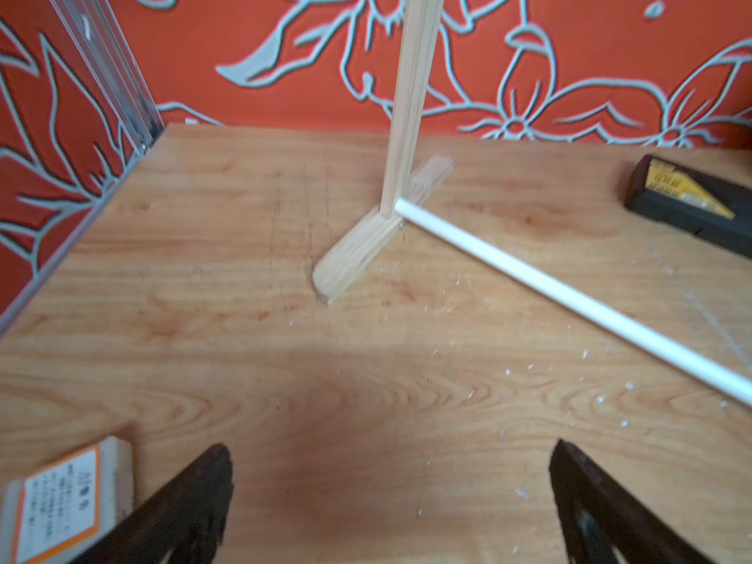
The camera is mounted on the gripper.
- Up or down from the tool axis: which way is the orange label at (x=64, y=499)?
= down
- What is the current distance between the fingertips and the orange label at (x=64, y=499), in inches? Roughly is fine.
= 7
